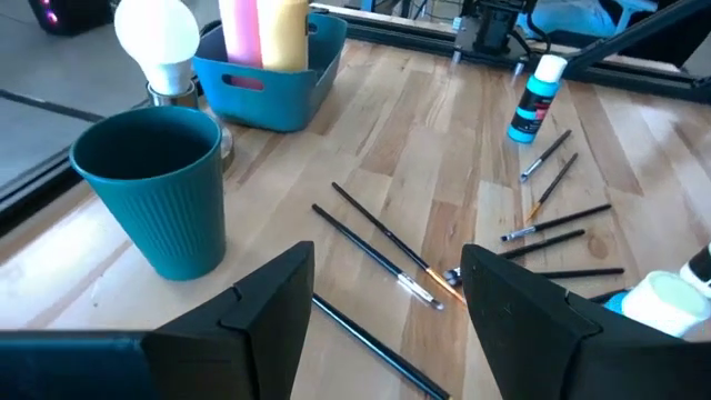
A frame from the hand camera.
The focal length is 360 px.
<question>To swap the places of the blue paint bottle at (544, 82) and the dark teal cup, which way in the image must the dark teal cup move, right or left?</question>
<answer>right</answer>
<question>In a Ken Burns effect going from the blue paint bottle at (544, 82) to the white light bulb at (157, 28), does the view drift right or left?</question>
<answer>left</answer>
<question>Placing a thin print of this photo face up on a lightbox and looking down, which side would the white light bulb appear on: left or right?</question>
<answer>left</answer>
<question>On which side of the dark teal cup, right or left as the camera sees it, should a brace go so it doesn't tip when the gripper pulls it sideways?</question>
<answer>right</answer>
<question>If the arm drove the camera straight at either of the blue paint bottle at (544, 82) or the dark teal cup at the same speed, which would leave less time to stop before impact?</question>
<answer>the dark teal cup</answer>
